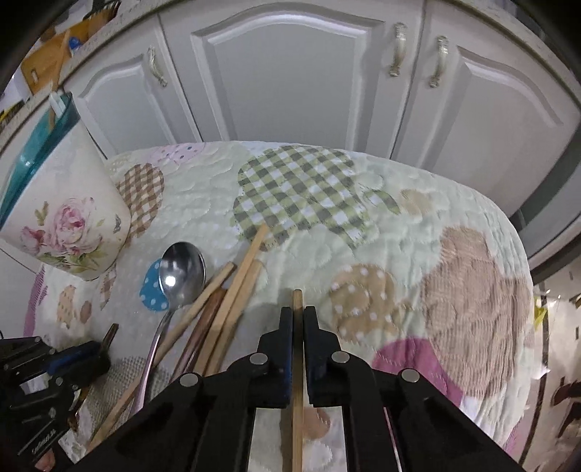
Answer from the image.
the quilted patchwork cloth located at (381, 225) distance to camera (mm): 150
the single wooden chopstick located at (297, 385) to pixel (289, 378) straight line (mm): 47
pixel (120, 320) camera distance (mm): 131
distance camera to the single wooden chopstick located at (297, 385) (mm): 109
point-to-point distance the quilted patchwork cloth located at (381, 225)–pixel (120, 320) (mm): 211
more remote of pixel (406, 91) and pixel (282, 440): pixel (406, 91)
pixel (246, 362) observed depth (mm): 76
